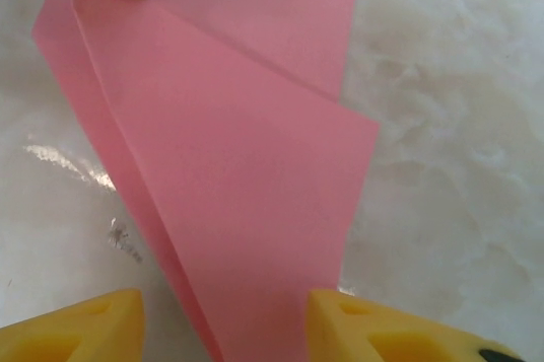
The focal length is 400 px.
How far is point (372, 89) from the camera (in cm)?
13.1
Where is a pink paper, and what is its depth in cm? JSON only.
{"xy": [251, 162], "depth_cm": 12.0}
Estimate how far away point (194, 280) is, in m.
0.114
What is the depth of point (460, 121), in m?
0.135
